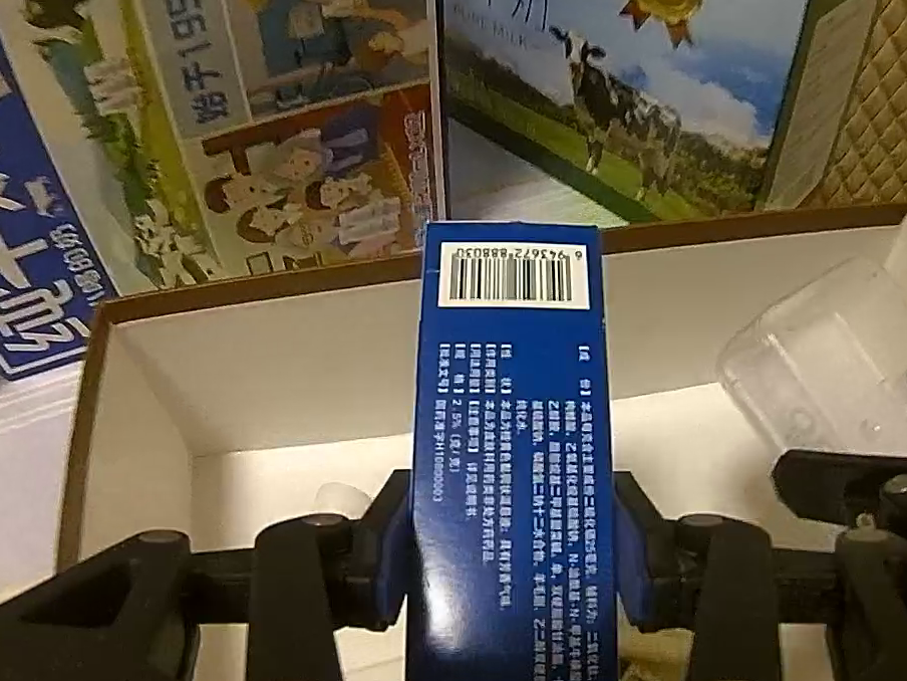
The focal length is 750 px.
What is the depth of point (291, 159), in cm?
33.8
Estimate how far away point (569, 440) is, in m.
0.138
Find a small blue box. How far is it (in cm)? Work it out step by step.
Position in the image: (513, 430)
Endpoints: (412, 457), (611, 457)
Apparent size = 611 - 412 = 199 px
Actual size ~ 3.7 cm
Depth = focal length * actual size / apparent size = 750 * 3.7 / 199 = 13.9 cm
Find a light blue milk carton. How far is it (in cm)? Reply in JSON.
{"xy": [634, 18], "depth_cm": 34.7}
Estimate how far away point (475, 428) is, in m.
0.138
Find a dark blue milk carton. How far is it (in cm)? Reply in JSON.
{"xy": [132, 68], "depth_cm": 26.9}
